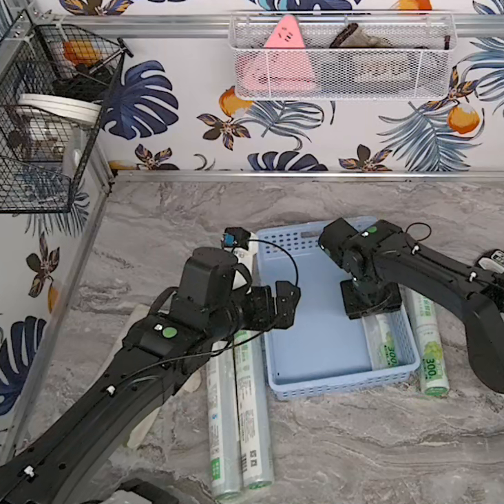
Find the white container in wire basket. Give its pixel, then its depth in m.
(69, 131), 0.819 m
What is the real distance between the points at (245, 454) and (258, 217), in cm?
52.3
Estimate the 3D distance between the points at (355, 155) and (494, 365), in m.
0.75
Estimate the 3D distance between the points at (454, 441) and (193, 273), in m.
0.54
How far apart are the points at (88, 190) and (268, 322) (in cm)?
73.5
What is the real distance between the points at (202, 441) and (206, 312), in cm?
35.6
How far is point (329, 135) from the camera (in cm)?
120.1
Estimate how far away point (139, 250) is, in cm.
110.0
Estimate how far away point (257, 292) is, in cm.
71.6
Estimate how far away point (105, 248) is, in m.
1.10
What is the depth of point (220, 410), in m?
0.84
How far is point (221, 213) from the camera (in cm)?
117.3
